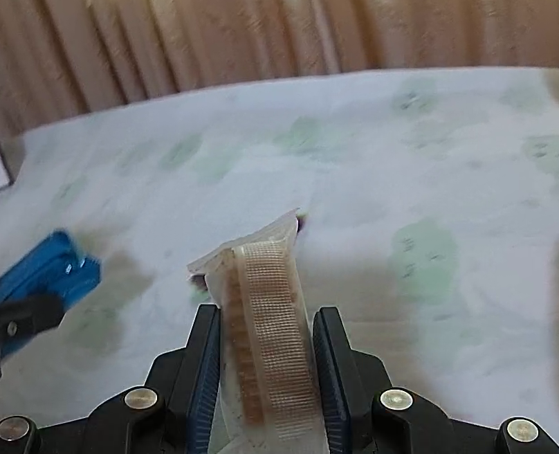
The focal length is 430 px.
I want to know how far pixel <95, 322> is from the camera. Answer: 27 cm
Relative to pixel <120, 426>, how far back does pixel <510, 211> sit? Answer: 19 cm
What is the depth value of pixel <64, 116>? Answer: 107 cm
Is the distance from the camera to pixel <167, 164> smaller than the distance from the camera to pixel <332, 297>? Answer: No
How much is the distance from pixel <120, 426> to pixel <64, 116>? Answer: 121 cm
